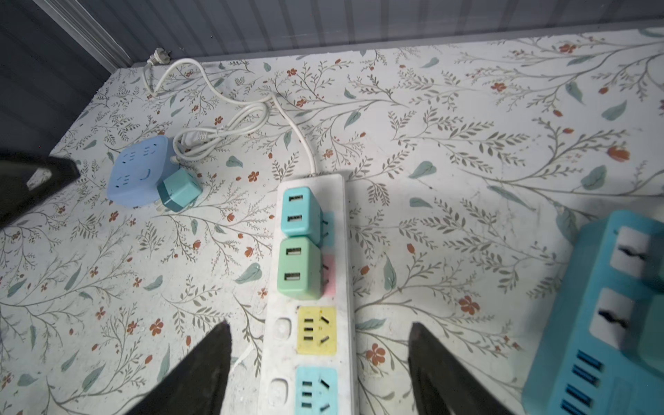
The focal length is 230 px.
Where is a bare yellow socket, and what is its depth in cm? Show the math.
Position in the image: (315, 330)
Endpoints: (298, 331), (336, 331)
Size in pixels = 336 − 298 = 38 px
Physical size ≈ 3.3 cm
Distance from the camera = focal length × physical size ÷ size in pixels = 230 × 3.3 ÷ 38 = 20.0 cm
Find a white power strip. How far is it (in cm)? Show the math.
Position in the image: (341, 222)
Endpoints: (269, 294), (351, 294)
Size in pixels = 351 − 269 = 82 px
Physical size ≈ 7.7 cm
Distance from the camera = focal length × physical size ÷ size in pixels = 230 × 7.7 ÷ 82 = 21.6 cm
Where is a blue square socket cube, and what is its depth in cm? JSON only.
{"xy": [138, 170], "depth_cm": 34.2}
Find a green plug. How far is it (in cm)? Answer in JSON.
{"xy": [298, 267], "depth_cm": 17.6}
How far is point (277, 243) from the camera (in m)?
0.240
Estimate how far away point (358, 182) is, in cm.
27.9
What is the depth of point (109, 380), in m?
0.254
